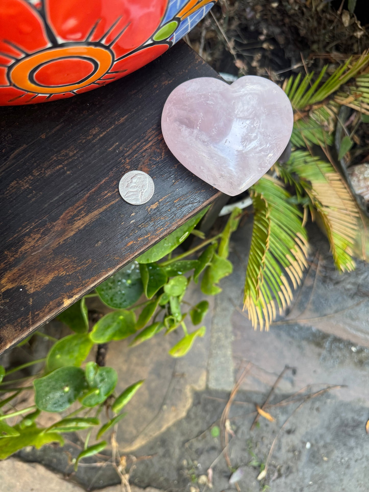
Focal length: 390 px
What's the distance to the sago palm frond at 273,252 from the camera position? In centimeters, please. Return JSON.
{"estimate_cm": 30}

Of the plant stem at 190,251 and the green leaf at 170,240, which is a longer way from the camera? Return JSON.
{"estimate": "plant stem"}

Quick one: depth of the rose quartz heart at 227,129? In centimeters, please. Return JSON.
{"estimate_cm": 22}

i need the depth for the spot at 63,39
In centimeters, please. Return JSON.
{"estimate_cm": 17}

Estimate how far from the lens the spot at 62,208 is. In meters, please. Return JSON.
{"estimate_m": 0.22}

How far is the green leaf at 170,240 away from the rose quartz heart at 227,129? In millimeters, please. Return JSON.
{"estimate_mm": 83}

